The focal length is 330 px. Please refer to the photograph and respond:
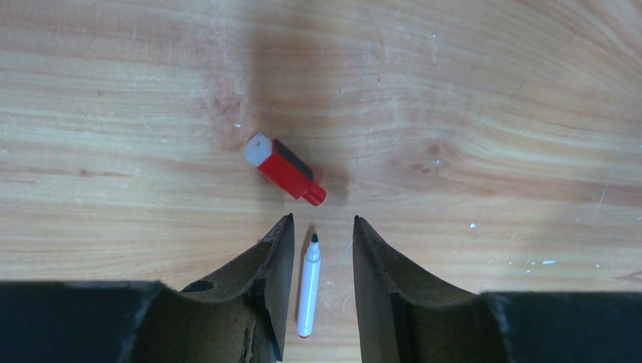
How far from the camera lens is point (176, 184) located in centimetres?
14.7

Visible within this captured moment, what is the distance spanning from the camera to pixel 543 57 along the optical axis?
5.16 inches

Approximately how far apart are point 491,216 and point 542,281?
0.082 metres

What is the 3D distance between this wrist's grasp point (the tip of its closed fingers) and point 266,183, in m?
0.032

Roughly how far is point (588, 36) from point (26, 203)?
248mm

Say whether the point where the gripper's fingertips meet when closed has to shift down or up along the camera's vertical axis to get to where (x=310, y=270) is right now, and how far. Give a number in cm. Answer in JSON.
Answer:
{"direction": "down", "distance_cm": 3.0}

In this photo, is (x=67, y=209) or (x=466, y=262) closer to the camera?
(x=67, y=209)

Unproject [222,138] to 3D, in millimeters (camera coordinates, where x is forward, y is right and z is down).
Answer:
(137, -44, -19)

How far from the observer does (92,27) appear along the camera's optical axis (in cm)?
11.0

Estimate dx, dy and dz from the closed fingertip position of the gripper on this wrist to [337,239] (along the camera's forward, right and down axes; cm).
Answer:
(2.7, 0.7, 1.2)

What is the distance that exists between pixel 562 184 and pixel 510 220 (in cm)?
3.2

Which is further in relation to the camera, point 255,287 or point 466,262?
point 466,262

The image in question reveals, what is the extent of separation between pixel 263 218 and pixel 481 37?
0.123 metres

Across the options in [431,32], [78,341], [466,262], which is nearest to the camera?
[78,341]

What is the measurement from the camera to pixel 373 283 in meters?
0.084

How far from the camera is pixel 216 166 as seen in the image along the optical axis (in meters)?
0.144

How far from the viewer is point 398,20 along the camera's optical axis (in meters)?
0.118

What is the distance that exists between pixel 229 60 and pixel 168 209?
78mm

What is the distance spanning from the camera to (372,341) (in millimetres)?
87

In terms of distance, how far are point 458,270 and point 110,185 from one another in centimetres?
19.4

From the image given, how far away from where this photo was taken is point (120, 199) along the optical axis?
14.9cm

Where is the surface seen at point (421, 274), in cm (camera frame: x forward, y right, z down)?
(8.5, 2.5, 2.4)

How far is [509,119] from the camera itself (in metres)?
0.145

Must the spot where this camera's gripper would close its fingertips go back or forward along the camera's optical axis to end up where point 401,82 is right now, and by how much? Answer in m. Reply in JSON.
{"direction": "back", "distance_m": 0.018}

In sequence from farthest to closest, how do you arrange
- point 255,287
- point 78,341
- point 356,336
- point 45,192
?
1. point 356,336
2. point 45,192
3. point 255,287
4. point 78,341

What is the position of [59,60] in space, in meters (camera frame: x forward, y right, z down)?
(0.114, -0.094, -0.044)

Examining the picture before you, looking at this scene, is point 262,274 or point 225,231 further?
point 225,231
